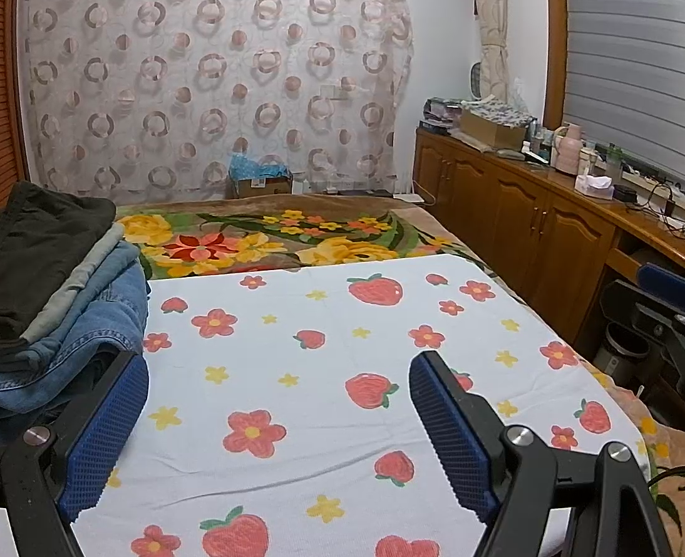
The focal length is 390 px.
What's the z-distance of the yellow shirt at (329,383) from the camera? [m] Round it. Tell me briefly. This photo doesn't show any yellow shirt.
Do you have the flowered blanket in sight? Yes
